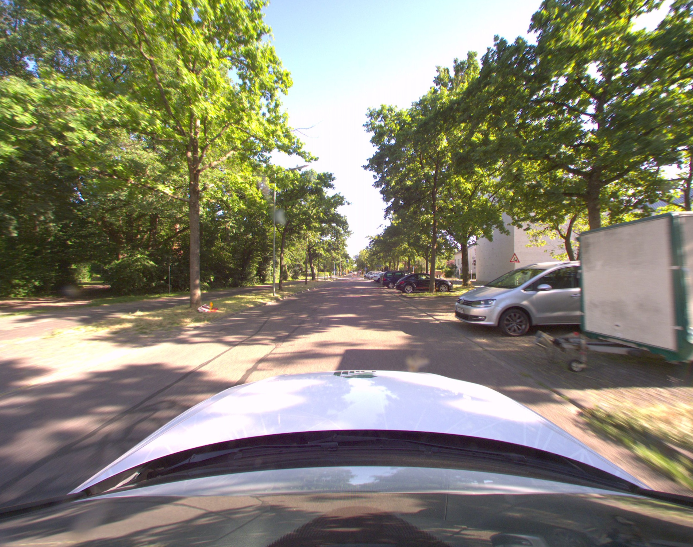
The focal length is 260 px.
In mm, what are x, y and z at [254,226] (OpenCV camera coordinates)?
(-8371, -3846, 22381)

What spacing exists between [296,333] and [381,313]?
12.8 ft

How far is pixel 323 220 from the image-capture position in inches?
931

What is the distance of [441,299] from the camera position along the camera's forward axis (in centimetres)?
1432

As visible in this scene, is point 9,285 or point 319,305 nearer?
point 319,305

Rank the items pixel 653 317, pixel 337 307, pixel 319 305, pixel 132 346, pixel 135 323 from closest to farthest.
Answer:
1. pixel 653 317
2. pixel 132 346
3. pixel 135 323
4. pixel 337 307
5. pixel 319 305

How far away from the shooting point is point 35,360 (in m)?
4.84

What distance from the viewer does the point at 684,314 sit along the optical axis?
343cm

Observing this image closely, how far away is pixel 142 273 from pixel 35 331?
14.5 metres

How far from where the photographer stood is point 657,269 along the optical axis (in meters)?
3.60

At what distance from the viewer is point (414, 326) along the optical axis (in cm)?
720

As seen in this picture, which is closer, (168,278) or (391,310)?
(391,310)

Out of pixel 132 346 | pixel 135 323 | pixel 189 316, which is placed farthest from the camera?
pixel 189 316

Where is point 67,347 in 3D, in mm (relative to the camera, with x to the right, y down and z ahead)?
(-6116, 1600, 5592)

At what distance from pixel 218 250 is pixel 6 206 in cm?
1819

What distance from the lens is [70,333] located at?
672 centimetres

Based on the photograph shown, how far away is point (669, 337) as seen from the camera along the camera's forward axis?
3.45 m

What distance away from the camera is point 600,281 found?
4458 millimetres

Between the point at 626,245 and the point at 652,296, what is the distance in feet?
2.72

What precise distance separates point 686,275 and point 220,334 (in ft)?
28.6

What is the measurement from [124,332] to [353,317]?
6.46m

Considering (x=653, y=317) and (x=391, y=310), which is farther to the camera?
(x=391, y=310)

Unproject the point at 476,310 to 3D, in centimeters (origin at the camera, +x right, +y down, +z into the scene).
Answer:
(302, 93, 627)
